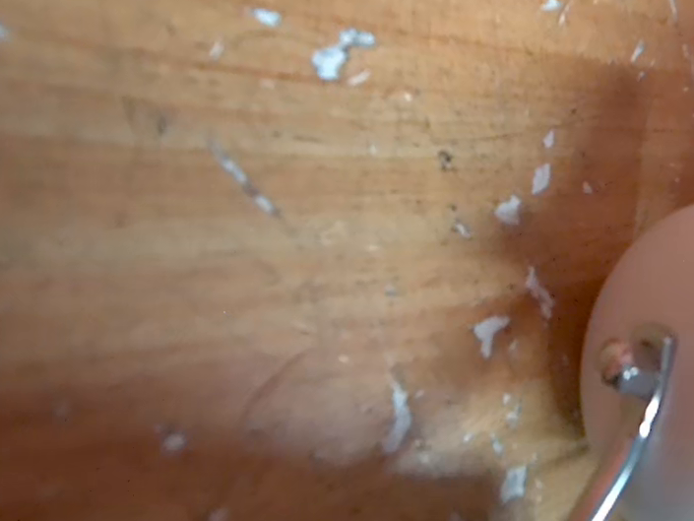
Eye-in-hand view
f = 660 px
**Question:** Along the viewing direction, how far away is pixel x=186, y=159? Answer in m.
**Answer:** Roughly 0.08 meters from the viewpoint.

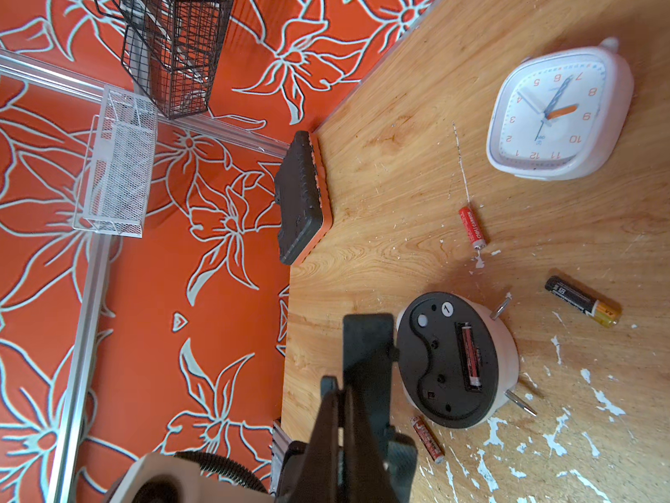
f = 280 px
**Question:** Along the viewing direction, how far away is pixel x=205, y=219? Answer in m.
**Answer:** Roughly 0.76 meters from the viewpoint.

